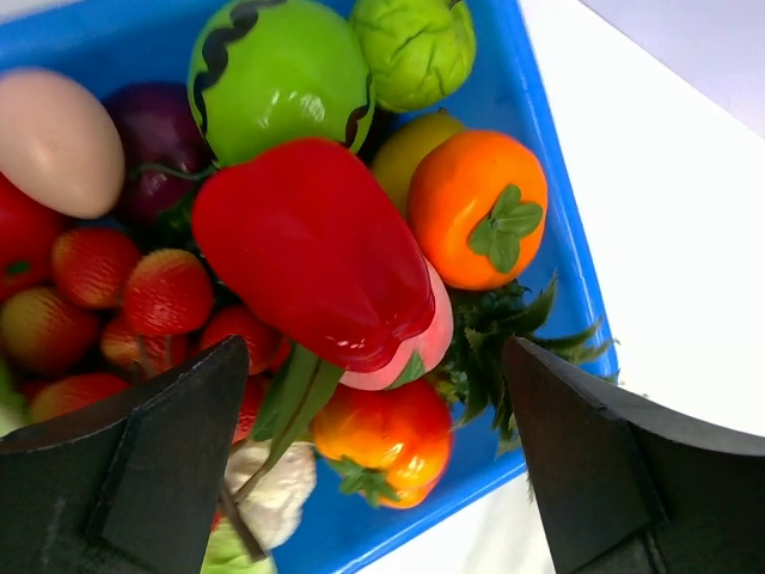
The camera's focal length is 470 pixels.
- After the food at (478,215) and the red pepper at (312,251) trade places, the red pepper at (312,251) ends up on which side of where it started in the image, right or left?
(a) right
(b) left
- a
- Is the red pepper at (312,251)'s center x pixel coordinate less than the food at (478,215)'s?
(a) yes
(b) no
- a
